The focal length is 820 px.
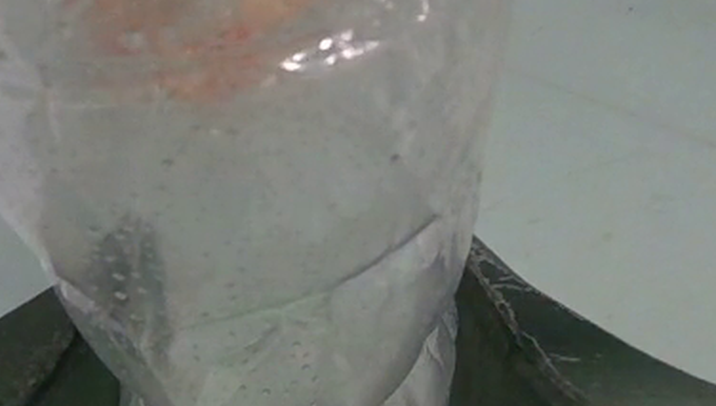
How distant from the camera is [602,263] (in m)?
0.337

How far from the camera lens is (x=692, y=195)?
0.334 m

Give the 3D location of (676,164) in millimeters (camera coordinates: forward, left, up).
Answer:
(342, -130, 16)

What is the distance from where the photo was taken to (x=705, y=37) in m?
0.360

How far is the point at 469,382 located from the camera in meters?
0.120

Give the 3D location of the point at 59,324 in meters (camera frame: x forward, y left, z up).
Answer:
(0.098, 0.036, -0.015)

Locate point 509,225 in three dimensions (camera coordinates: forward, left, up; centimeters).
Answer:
(35.8, -6.4, -0.9)

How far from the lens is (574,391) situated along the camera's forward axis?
3.14 inches

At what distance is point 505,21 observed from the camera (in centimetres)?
40.1

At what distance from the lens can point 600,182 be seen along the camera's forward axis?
0.351 metres

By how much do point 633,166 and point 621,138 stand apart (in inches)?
0.57

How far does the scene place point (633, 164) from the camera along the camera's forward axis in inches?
13.72

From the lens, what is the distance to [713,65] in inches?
13.91
